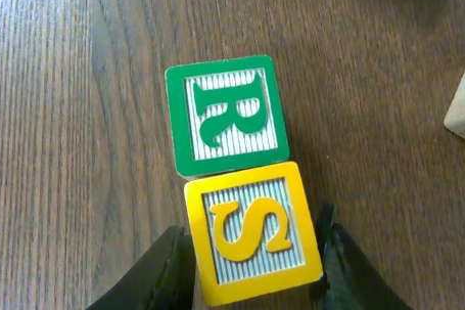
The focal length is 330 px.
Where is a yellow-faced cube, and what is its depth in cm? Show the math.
Location: (259, 259)
Endpoints: (195, 245), (310, 220)
Apparent size = √((310 - 195)² + (245 - 220)²) = 118 px
Physical size ≈ 3.0 cm
Distance = focal length × physical size / apparent size = 330 × 3.0 / 118 = 8.4 cm
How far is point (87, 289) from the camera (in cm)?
10.7
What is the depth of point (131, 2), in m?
0.127
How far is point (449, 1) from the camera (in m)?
0.137
